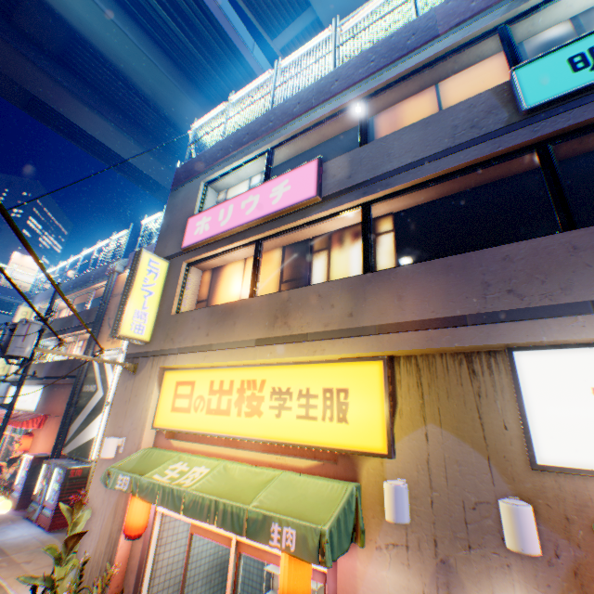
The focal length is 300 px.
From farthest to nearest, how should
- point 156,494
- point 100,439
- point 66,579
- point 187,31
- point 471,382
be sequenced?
point 187,31
point 100,439
point 66,579
point 156,494
point 471,382

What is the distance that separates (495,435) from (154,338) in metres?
7.75

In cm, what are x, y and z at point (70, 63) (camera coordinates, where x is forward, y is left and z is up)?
(2020, 1544, 1588)

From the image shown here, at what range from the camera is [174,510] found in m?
4.75

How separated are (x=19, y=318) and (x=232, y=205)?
25.3 metres

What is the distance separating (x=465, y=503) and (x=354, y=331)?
2570 millimetres

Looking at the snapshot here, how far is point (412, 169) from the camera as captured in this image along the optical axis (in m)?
5.36

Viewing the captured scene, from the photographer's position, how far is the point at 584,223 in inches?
166

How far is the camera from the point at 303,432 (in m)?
4.91

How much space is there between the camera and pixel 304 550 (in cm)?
346

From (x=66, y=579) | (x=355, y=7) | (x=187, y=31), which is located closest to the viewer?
(x=66, y=579)

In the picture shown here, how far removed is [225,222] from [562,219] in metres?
6.75

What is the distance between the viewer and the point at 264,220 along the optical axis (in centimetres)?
712

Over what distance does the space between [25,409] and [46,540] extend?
12154mm

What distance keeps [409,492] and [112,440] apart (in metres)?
6.59

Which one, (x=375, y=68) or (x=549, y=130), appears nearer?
(x=549, y=130)

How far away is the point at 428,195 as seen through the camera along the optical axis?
5.58m

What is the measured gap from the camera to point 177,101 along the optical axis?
20.7m

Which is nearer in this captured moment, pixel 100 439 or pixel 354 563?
pixel 354 563

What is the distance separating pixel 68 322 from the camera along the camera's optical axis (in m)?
19.2

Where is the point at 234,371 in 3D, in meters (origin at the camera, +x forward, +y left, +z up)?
(6.22, 1.31, -1.57)

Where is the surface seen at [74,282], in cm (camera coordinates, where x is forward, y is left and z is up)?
(2119, 1586, 103)

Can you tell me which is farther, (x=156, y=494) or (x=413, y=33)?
(x=413, y=33)
